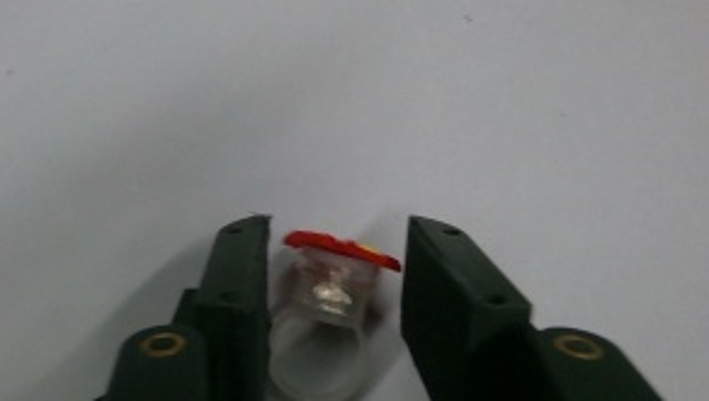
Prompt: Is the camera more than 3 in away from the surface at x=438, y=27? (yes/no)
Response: yes

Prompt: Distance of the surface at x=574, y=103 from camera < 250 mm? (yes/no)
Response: yes

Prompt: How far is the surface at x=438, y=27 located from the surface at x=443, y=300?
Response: about 9.8 cm

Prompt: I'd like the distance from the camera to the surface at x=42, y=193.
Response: about 11.5 cm

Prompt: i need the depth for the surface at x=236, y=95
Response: about 13.5 cm

